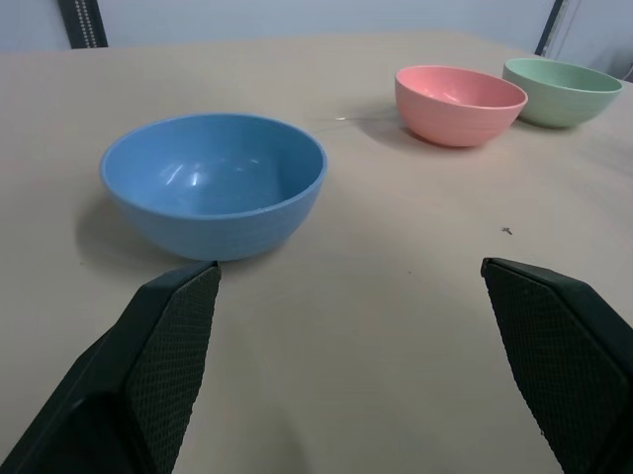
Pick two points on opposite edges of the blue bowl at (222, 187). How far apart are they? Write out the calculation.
Physical size ≈ 11.4 cm
Opposite edges: (106, 187), (320, 187)
Size in the image = 320 − 106 = 214 px
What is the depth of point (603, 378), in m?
0.061
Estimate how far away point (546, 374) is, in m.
0.075
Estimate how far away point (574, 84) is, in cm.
49.1
